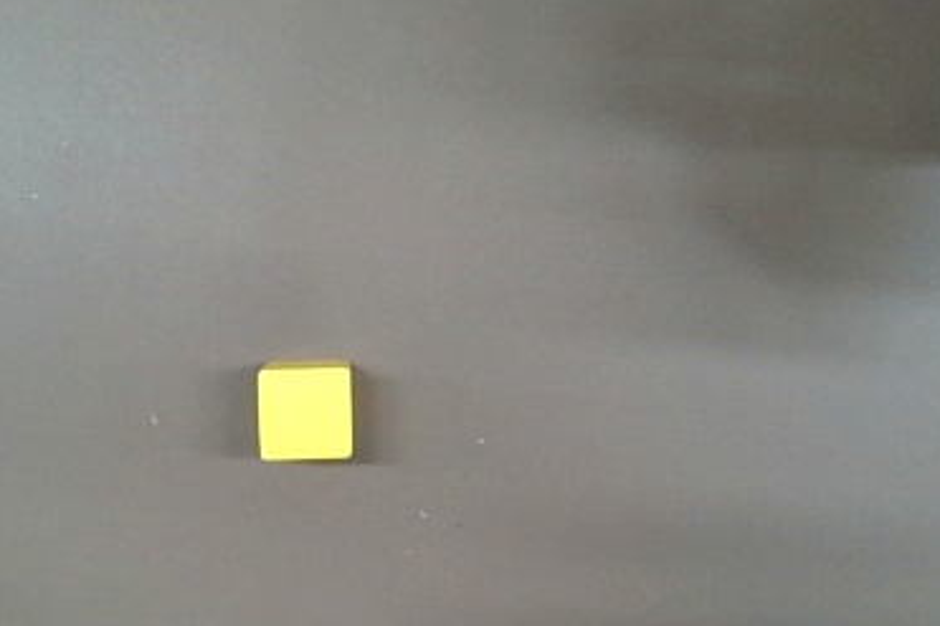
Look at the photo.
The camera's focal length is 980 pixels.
Operator: If I'm looking through this camera, how far away is the block?
Robot: 52.5cm
Operator: Is the block's width under 8cm?
Robot: yes
